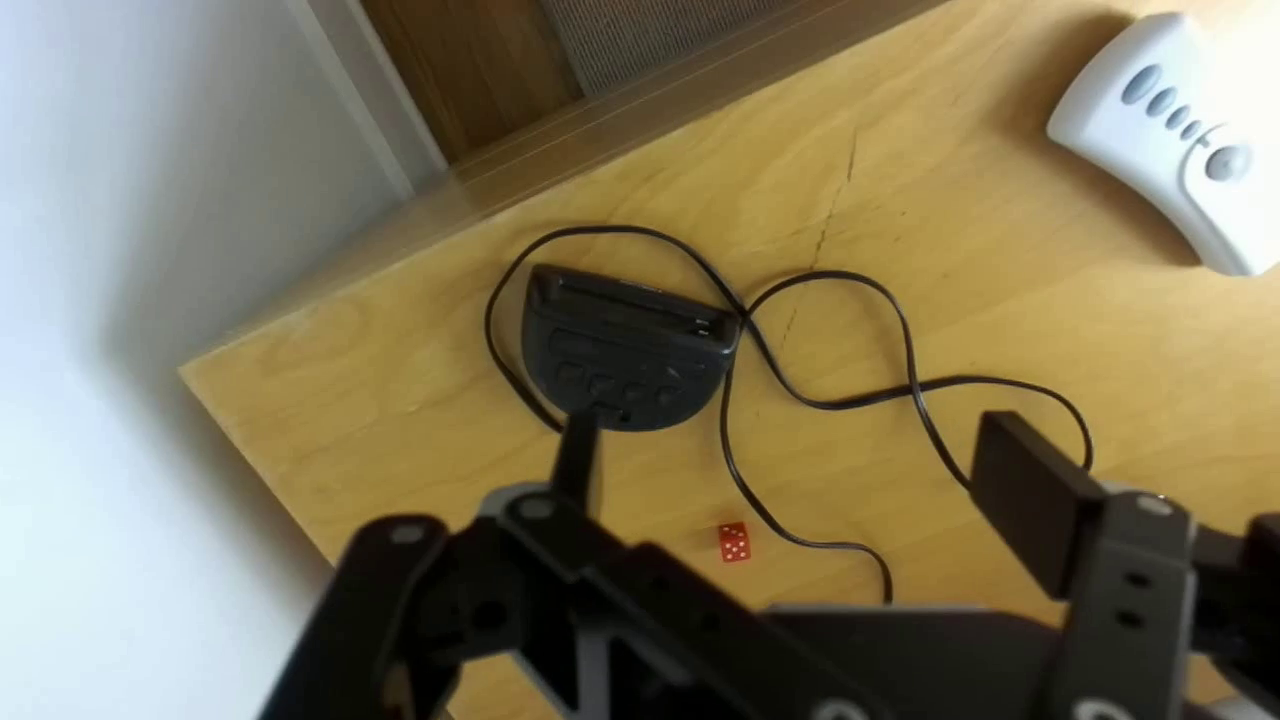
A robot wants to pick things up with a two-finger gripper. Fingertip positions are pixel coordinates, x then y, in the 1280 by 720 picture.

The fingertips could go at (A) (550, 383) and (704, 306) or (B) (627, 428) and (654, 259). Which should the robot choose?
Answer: B

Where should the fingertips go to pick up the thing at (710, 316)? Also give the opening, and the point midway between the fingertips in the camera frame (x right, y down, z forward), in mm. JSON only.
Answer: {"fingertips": [[596, 421], [645, 259]], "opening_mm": 88, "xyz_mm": [-12, -9, 356]}

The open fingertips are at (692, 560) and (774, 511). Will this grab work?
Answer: Yes

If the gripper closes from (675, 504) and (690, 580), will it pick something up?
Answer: No

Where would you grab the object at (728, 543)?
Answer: [[699, 538], [764, 534]]

